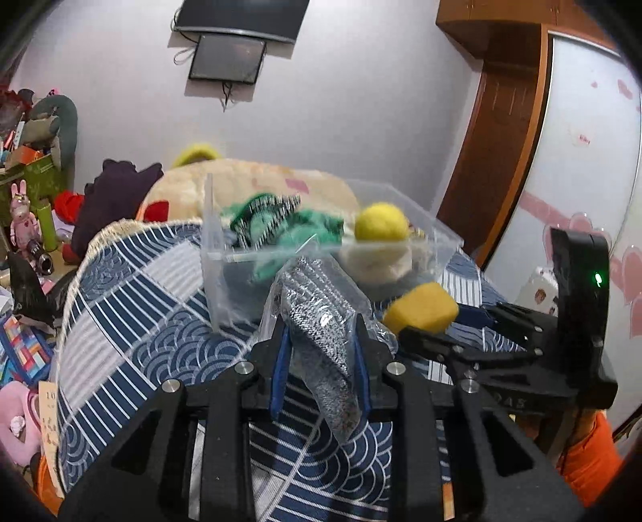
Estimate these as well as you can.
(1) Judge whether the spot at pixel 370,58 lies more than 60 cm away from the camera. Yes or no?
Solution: yes
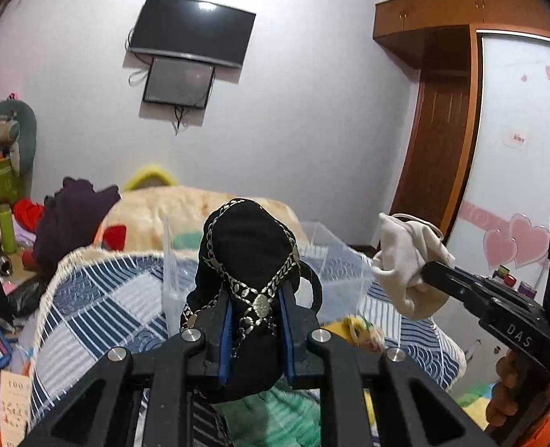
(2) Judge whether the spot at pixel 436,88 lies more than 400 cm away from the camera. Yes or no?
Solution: no
